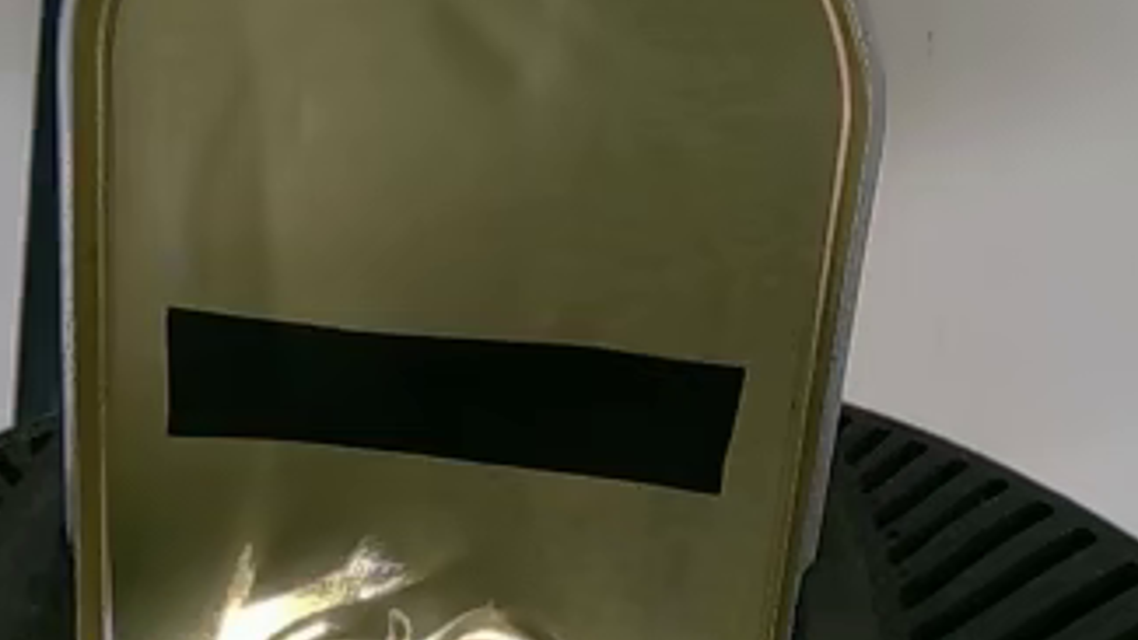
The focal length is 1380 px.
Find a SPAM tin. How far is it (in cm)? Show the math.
Location: (467, 162)
Endpoints: (68, 451), (831, 451)
Apparent span = 831 - 68 = 763 px
True span ≈ 5.4 cm
Depth = focal length · true span / apparent span = 1380 · 5.4 / 763 = 9.8 cm
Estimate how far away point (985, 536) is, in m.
0.097
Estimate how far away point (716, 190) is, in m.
0.093
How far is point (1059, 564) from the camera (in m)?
0.093
